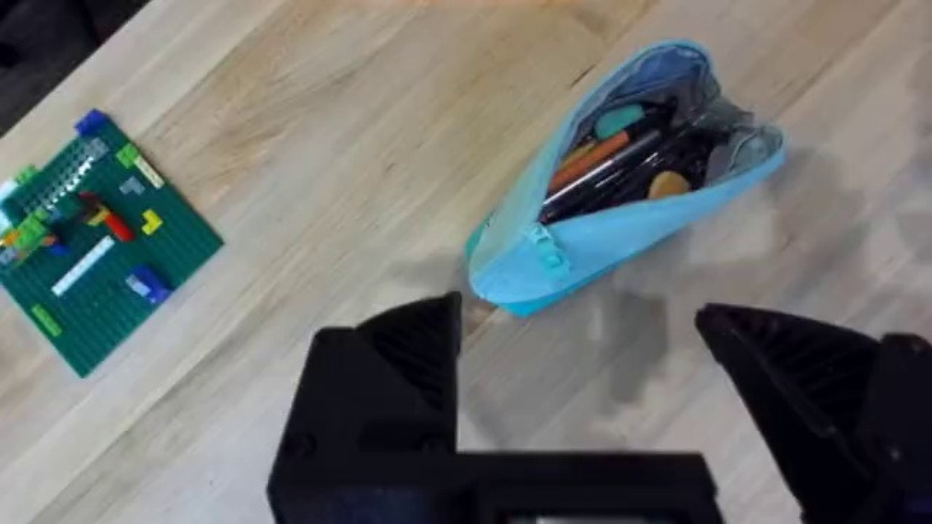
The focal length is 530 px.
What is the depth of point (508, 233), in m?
0.355
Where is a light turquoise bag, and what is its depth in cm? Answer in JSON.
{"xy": [532, 261], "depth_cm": 35.4}
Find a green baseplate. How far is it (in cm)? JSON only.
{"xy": [98, 310], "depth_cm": 44.2}
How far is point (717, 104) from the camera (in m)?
0.384
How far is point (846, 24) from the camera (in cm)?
43.2
